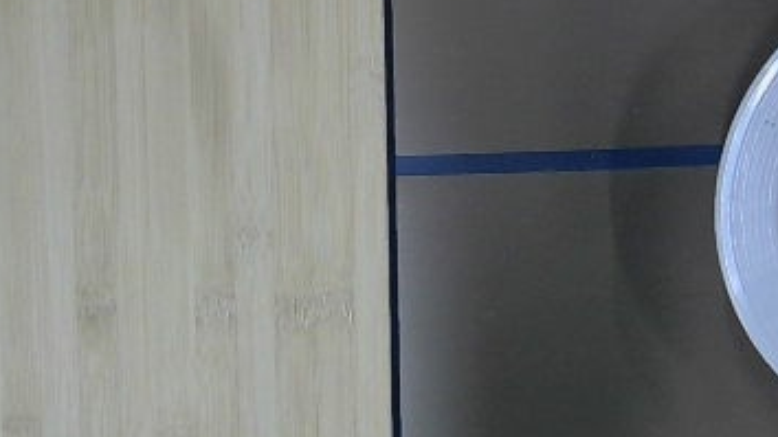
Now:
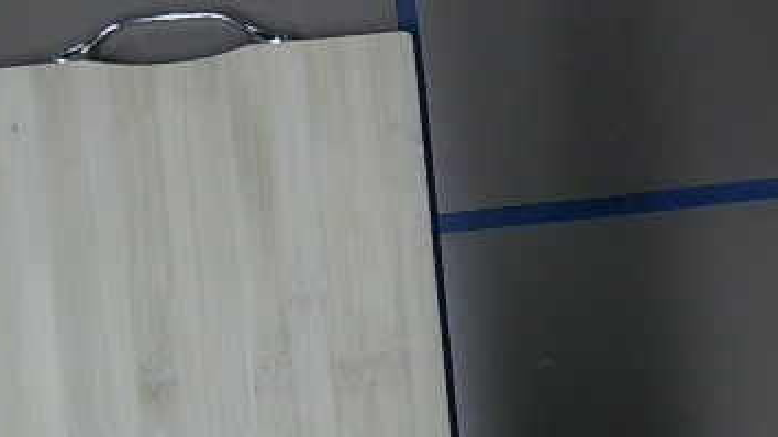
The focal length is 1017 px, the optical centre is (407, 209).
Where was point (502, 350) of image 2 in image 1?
[449, 299]
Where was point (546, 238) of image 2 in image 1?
[502, 188]
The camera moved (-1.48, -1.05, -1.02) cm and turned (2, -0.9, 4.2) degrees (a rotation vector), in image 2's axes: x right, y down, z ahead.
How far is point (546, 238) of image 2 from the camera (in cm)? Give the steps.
Same point in image 1: (502, 188)
Lens distortion: small
Without the rotation = (502, 188) rotated by (-2, 0.9, -4.2) degrees = (518, 216)
Parallax in x = 518 − 546 = -28 px
Pixels from centre = 518 − 407 = 111 px
Depth = (focal length × move right − pixels from centre × move ahead) / parallax = (1017 × (-1.48) − 111 × (-1.02)) / (-28) = (-1505.16 − (-113.22)) / (-28) = -1391.94 / (-28) = 49.7 cm
